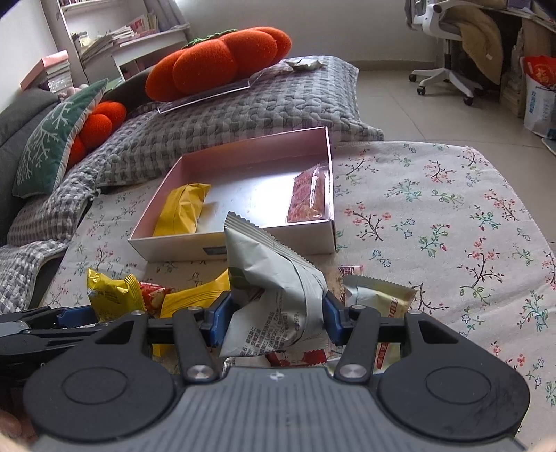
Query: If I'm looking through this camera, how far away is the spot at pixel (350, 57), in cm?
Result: I'd say 171.5 centimetres.
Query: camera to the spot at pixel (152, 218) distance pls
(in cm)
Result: 33.9 centimetres from the camera.
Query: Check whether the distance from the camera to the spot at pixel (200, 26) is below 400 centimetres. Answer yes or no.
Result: Yes
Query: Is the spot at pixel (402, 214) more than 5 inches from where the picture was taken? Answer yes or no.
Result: Yes
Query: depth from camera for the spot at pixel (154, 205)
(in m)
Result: The depth is 0.347 metres.
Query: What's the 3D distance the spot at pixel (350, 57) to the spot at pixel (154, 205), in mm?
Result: ~2146 millimetres
